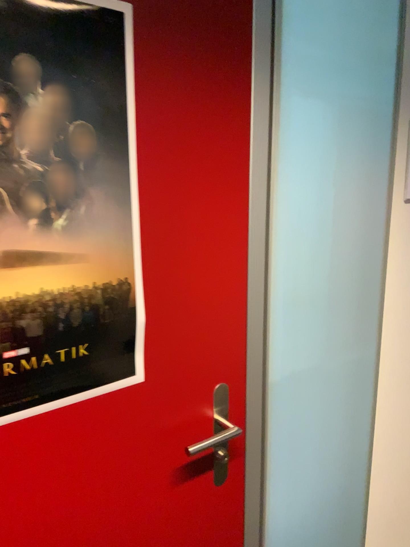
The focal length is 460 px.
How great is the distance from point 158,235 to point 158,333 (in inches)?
7.1

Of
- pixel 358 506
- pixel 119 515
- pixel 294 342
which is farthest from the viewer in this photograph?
pixel 358 506

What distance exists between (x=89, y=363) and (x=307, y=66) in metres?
0.76

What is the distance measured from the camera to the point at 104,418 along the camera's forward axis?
2.60 ft

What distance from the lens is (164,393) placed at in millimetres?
869

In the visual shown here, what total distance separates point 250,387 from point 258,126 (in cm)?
55

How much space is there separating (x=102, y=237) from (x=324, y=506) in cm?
105

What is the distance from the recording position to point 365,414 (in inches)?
53.4

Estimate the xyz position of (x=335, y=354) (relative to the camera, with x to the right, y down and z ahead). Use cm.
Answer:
(35, 23, 122)

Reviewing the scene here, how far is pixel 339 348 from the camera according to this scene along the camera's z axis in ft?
4.02

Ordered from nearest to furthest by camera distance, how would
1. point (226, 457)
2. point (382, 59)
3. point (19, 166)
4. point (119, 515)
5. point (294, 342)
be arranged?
point (19, 166), point (119, 515), point (226, 457), point (294, 342), point (382, 59)

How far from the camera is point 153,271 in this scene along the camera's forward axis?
2.66ft

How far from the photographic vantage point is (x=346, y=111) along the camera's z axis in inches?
43.0

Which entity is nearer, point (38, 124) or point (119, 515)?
point (38, 124)

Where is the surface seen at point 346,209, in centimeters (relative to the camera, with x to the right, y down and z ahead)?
(36, -15, 115)

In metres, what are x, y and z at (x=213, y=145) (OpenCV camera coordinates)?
(0.02, -0.23, 0.85)

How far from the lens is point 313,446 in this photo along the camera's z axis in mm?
1218

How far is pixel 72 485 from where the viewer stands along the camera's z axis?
774mm

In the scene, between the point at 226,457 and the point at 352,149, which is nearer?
the point at 226,457

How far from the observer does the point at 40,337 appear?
0.69 meters

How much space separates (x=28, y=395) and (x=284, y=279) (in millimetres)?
592

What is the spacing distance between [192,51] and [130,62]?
13 cm

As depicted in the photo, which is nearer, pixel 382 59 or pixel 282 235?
pixel 282 235
